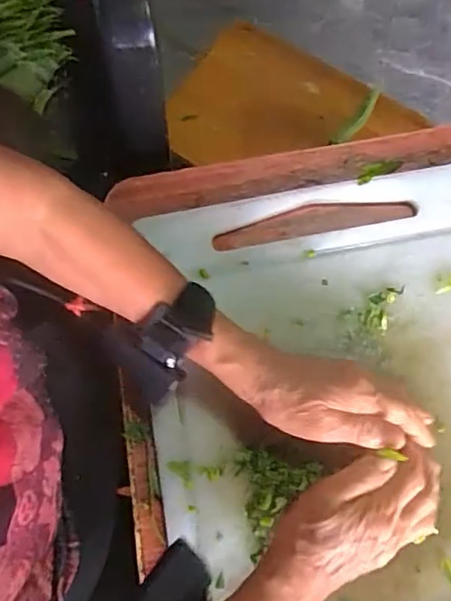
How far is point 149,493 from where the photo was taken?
1.598ft

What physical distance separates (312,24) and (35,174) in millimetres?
943

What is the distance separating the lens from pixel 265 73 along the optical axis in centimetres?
82.1

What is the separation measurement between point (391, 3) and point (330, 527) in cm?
109.6

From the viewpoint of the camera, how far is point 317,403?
392 mm

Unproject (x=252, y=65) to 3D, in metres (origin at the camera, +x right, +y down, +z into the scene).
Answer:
(0.040, -0.355, 0.823)

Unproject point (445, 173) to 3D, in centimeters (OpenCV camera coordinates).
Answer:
(20.5, -12.1, 51.8)

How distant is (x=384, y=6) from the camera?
3.670 ft

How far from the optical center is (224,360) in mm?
405

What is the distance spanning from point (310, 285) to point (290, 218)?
7.0 centimetres

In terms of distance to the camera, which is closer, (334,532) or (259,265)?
(334,532)

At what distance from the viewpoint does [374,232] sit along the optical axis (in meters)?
0.512

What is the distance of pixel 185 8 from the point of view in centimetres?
111.6

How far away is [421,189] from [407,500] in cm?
27.5

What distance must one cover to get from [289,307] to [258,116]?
0.428 m

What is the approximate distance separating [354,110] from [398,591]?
612mm

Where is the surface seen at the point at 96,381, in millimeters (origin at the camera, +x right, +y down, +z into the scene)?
(-136, 83, 615)

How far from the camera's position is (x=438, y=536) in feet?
1.488

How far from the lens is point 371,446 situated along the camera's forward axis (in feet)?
1.300
